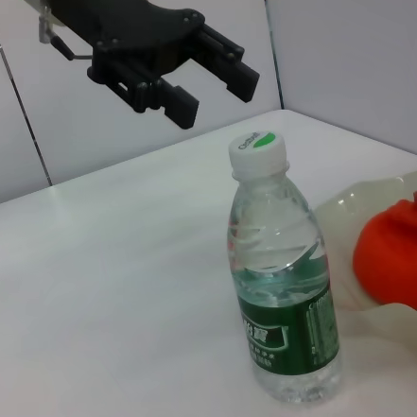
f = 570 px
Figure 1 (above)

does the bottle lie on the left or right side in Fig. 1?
Right
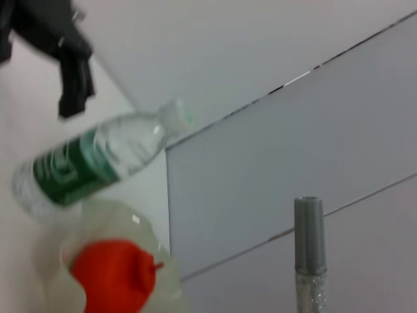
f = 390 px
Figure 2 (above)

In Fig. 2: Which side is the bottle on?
Left
